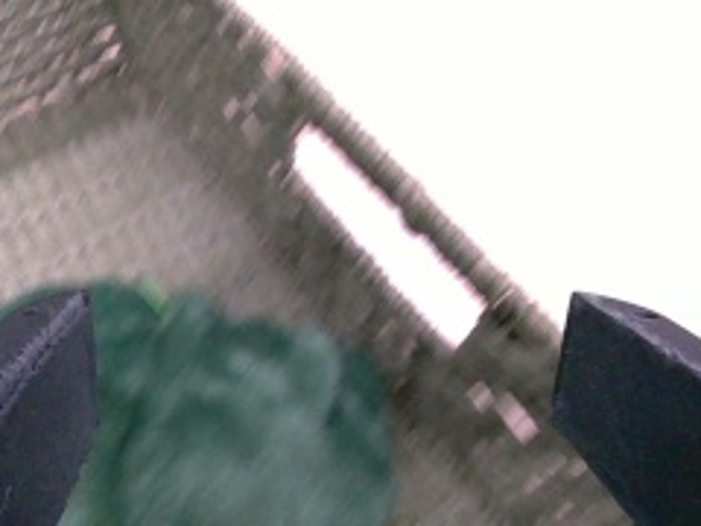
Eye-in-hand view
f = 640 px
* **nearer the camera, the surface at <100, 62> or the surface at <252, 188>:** surface at <252, 188>
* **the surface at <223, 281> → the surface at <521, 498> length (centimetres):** 13.9
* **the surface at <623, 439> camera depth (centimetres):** 8.9
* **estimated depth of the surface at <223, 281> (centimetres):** 26.3
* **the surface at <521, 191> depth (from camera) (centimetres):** 31.7
